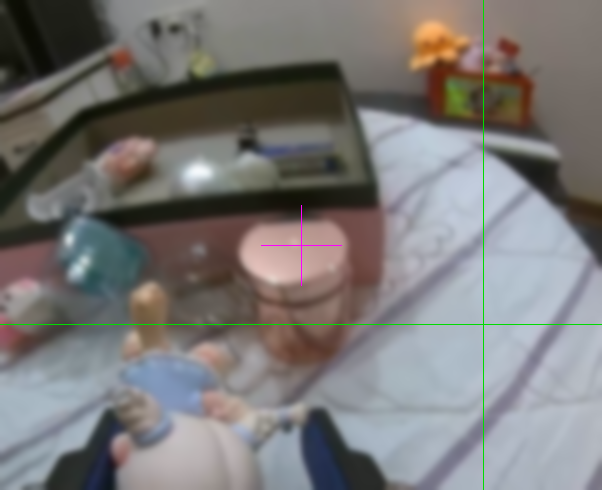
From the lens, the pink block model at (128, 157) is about 30.4 centimeters away.
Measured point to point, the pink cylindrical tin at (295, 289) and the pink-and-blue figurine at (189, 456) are 8.1 centimeters apart.
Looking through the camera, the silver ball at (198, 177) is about 22.1 centimeters away.
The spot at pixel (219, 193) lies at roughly 17.7 centimeters from the camera.
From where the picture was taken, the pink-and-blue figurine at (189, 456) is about 7.4 centimeters away.
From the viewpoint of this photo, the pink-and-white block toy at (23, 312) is 17.4 centimeters away.
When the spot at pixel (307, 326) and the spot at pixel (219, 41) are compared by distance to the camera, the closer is the spot at pixel (307, 326).
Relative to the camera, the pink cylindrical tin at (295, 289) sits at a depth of 14.7 centimeters.
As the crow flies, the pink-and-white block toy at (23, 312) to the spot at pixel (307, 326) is 15.3 centimeters.
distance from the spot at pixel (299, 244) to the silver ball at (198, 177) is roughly 9.3 centimeters
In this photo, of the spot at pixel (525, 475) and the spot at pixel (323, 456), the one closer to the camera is the spot at pixel (323, 456).
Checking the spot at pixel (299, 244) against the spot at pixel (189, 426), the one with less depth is the spot at pixel (189, 426).
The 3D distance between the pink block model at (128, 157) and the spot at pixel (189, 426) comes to 27.8 centimeters.
